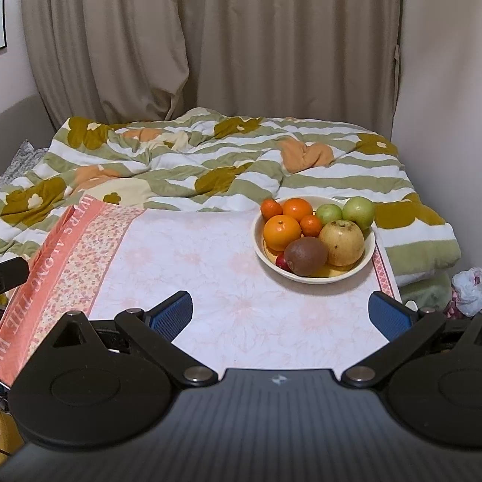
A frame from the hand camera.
Does the plastic bag at (473, 287) lie within pixel columns 0 to width / 2?
=> no
Is the strip of image to the left of the plastic bag at (473, 287) wider than the strip to its right?
=> yes
